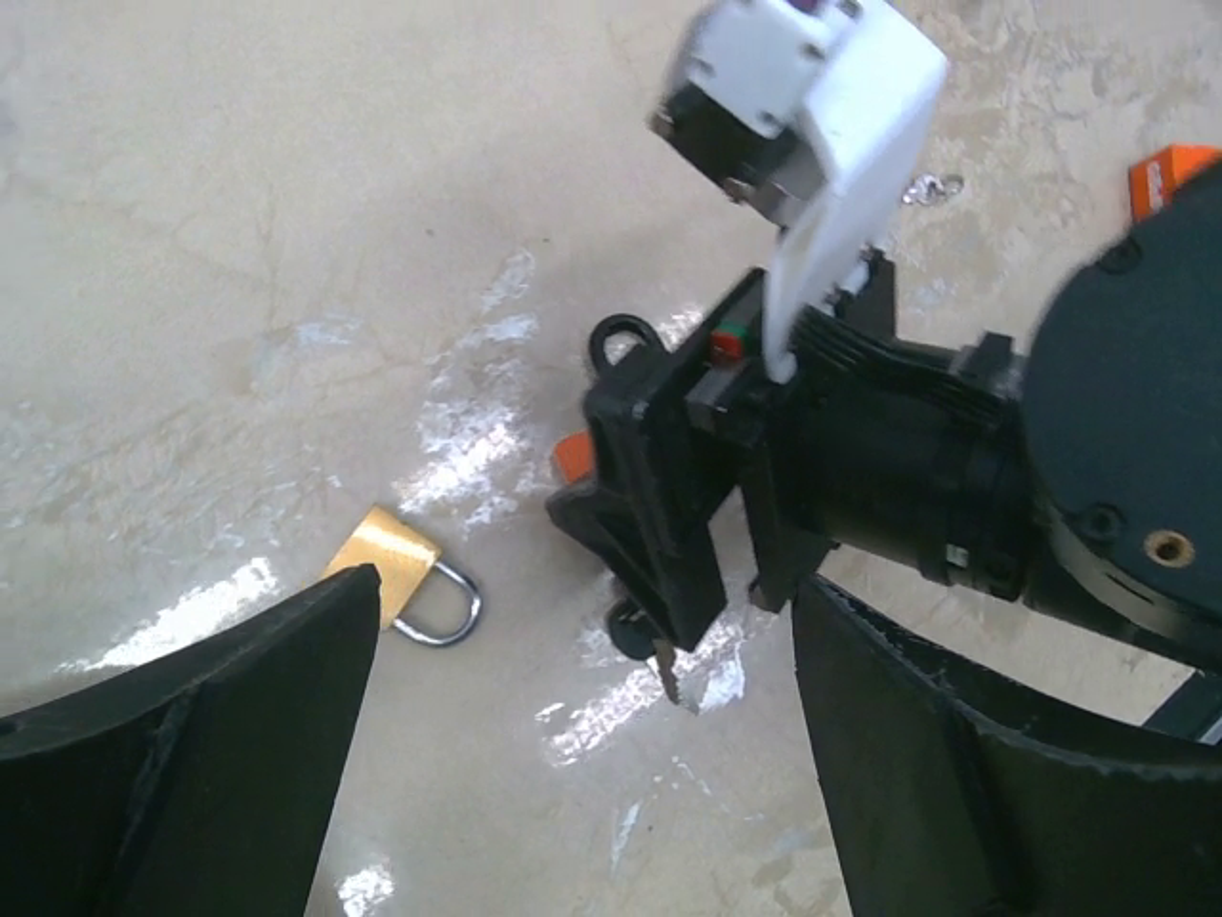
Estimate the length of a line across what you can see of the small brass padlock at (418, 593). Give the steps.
Actual size ~ 5.6 cm
Edges: (350, 539), (468, 633)
Size in pixels = sqrt((468 - 350)**2 + (633 - 539)**2) = 151 px
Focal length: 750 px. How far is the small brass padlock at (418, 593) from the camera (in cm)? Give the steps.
Depth = focal length * actual size / size in pixels = 750 * 5.6 / 151 = 27.8 cm
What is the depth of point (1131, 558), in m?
0.093
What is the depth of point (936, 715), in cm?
8.2
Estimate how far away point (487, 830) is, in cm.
27.7
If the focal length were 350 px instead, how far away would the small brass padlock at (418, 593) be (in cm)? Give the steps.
Depth = focal length * actual size / size in pixels = 350 * 5.6 / 151 = 13.0 cm
